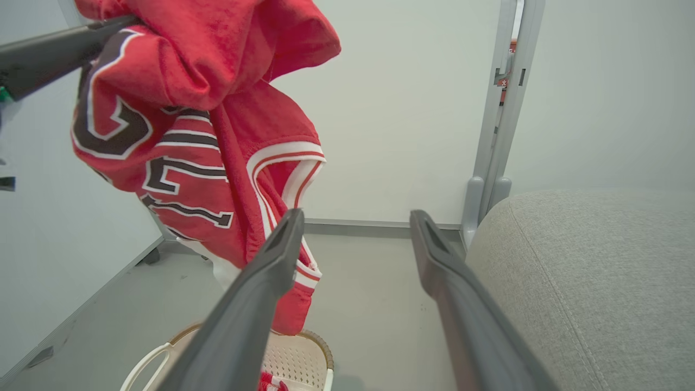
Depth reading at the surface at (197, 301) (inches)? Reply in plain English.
Measured from the camera, the surface at (197, 301) is 27.0 inches away.
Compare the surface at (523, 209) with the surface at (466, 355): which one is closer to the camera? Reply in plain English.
Of the surface at (523, 209) and the surface at (466, 355), the one in front from the camera's view is the surface at (466, 355).
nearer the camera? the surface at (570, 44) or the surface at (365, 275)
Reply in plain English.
Comparing the surface at (570, 44) and the surface at (365, 275), the smaller distance from the camera belongs to the surface at (570, 44).
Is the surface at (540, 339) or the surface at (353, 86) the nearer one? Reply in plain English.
Out of the surface at (540, 339) and the surface at (353, 86), closest to the camera is the surface at (540, 339).
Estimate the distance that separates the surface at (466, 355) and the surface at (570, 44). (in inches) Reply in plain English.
Between the surface at (466, 355) and the surface at (570, 44), the distance is 27.8 inches.
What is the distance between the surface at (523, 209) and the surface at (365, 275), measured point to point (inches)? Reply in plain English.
A straight line from the surface at (523, 209) to the surface at (365, 275) would be 17.3 inches long.
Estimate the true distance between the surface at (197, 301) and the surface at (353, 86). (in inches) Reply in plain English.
The vector from the surface at (197, 301) to the surface at (353, 86) has a length of 26.6 inches.
